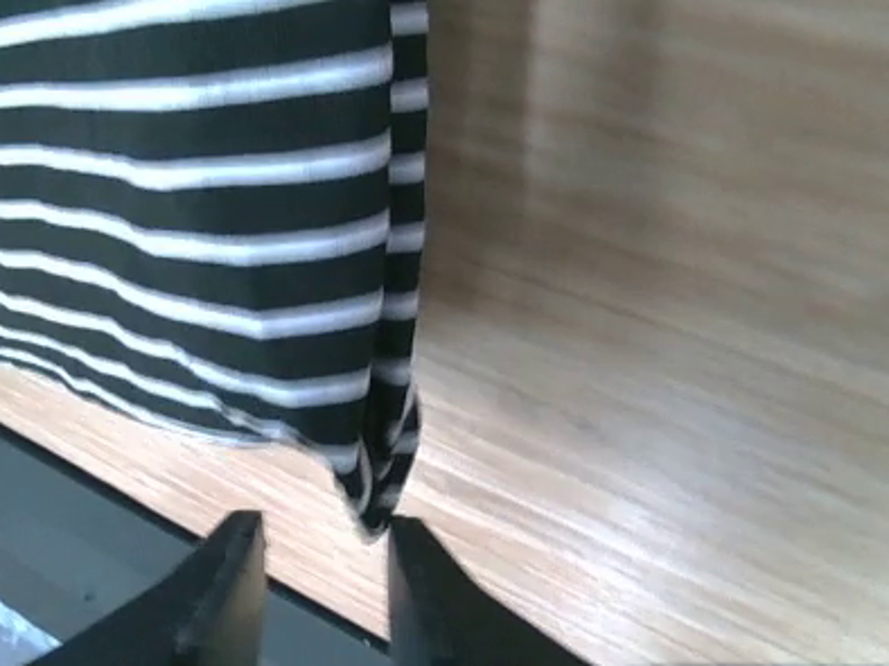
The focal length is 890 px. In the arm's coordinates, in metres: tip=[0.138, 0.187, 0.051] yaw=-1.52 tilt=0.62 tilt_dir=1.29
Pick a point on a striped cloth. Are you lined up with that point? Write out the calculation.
Striped cloth: at (111, 114)
Going straight down, the gripper lands at: (435, 407)
Offset right in the image ~ -0.039 m
Offset up in the image ~ 0.062 m
Image right, in the arm's axes = (cos(yaw), sin(yaw)) = (cos(-1.52), sin(-1.52)) = (0.051, -0.999)
Image up, in the arm's axes = (-sin(yaw), cos(yaw)) = (0.999, 0.051)
Move = offset right * image right + offset up * image up = -0.039 * (0.051, -0.999) + 0.062 * (0.999, 0.051) = (0.060, 0.042) m
New position = tip + move = (0.138, 0.187) + (0.060, 0.042) = (0.198, 0.229) m
Length of the move = sqrt(0.060**2 + 0.042**2) = 0.073 m
Lined up (within 0.02 m)? 0.073 >= 0.02, so no
